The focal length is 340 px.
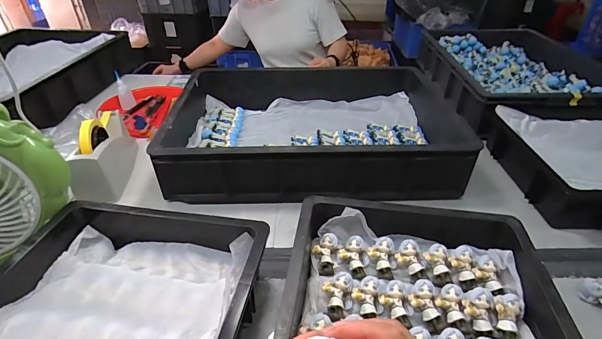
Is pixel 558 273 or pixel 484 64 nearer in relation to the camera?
pixel 558 273

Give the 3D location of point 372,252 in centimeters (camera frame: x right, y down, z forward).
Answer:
(10.4, 12.0, 48.7)

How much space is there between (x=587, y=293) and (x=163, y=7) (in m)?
2.371

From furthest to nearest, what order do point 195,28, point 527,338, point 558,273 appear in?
point 195,28 > point 558,273 > point 527,338

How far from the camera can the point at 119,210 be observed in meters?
0.489

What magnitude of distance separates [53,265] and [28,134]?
0.178 meters

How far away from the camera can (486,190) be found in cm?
69.5

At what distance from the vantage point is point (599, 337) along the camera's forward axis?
17.32 inches

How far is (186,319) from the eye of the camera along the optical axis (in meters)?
0.397

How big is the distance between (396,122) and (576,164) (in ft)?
1.243

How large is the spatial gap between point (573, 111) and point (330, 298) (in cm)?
68.9

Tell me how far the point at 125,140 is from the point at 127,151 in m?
0.032

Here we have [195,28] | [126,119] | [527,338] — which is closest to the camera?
[527,338]

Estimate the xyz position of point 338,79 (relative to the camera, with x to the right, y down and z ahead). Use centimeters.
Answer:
(9.9, -24.1, 89.6)

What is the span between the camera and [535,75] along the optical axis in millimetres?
910

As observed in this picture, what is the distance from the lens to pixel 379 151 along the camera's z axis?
0.592 meters

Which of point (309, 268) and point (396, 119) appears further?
point (396, 119)

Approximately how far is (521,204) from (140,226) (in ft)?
2.208

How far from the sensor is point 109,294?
17.34 inches

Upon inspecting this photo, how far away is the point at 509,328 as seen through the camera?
395 mm

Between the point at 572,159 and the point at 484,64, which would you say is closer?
the point at 572,159

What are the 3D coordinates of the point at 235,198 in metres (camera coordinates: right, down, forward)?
(-0.119, 0.053, 0.610)

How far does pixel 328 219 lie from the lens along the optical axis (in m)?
0.500
